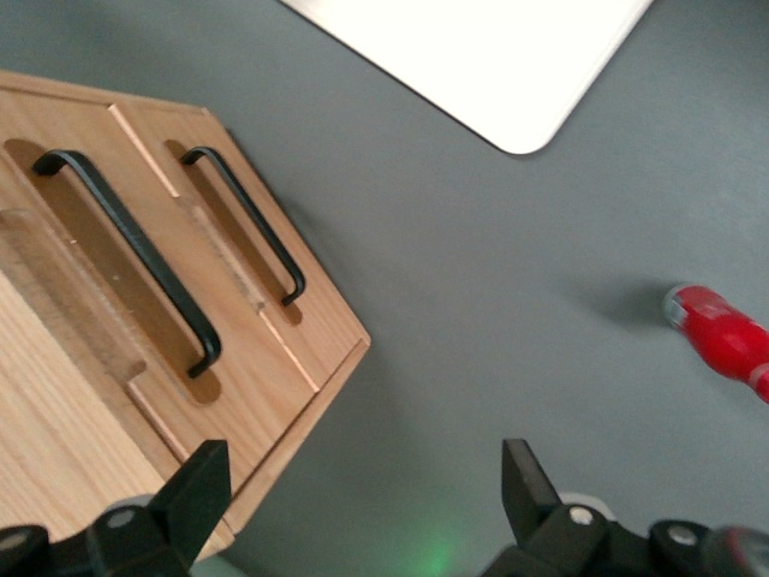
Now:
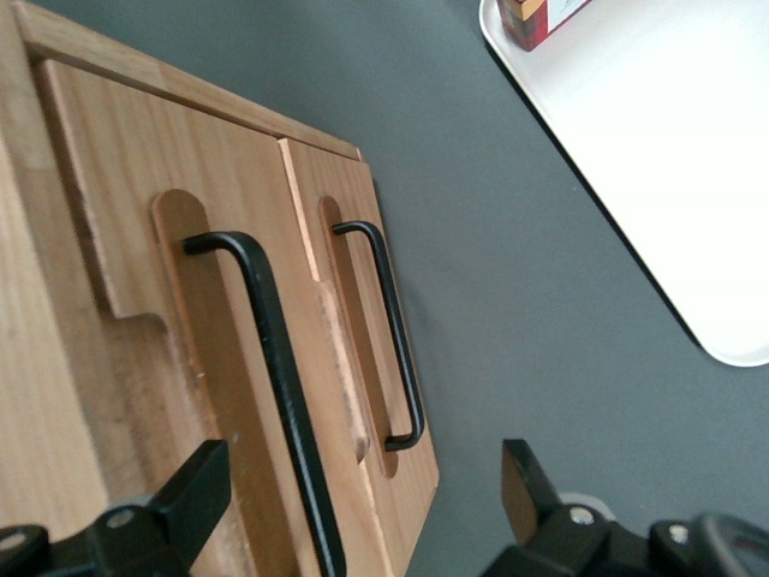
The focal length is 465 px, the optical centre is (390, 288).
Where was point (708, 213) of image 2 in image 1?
[464, 47]
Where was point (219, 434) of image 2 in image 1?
[100, 275]
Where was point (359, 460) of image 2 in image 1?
[258, 313]
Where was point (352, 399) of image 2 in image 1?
[239, 273]
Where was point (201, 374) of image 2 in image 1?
[73, 241]
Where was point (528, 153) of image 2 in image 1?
[324, 57]
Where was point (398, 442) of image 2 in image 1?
[289, 297]
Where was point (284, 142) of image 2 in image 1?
[113, 108]
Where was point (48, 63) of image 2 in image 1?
out of view
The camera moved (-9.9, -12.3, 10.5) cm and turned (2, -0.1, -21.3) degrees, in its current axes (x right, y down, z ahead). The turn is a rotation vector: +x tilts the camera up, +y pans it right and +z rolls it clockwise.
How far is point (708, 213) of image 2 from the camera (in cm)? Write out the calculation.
Match in image 1: (464, 47)
Lens distortion: small
Corrected for the turn = (464, 47) rotated by (-2, 0.1, 21.3) degrees = (542, 109)
Parallax in x = 542 - 708 = -166 px
Pixels from centre = 542 - 390 = 152 px
Depth = (focal length * move right - pixels from centre * move ahead) / parallax = (465 * (-9.9) - 152 * 10.5) / (-166) = (-4603.5 - 1596) / (-166) = -6199.5 / (-166) = 37.3 cm
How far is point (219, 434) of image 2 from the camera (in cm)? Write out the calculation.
Match in image 1: (100, 275)
Lens distortion: small
Corrected for the turn = (100, 275) rotated by (-2, 0.1, 21.3) degrees = (124, 187)
Parallax in y = 187 - 434 = -247 px
Pixels from centre = 187 - 288 = -101 px
Depth = (focal length * move down - pixels from centre * move ahead) / parallax = (465 * (-12.3) - (-101) * 10.5) / (-247) = (-5719.5 - (-1060.5)) / (-247) = -4659 / (-247) = 18.9 cm
